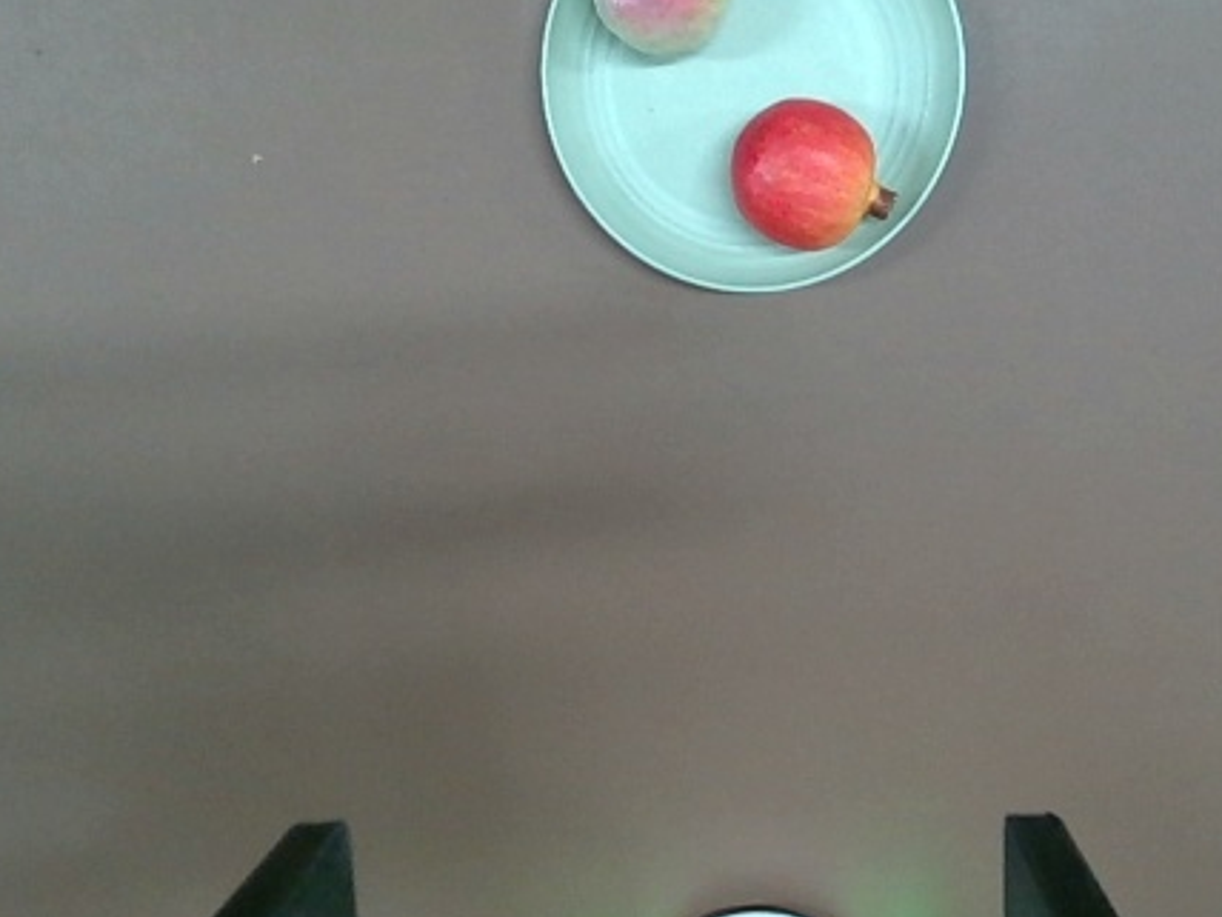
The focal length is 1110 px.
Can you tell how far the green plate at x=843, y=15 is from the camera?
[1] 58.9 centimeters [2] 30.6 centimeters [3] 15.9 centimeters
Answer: [1]
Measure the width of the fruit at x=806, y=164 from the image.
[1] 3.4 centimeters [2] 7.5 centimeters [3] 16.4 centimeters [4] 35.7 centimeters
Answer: [2]
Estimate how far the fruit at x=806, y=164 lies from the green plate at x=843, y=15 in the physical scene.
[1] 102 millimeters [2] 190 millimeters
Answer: [1]
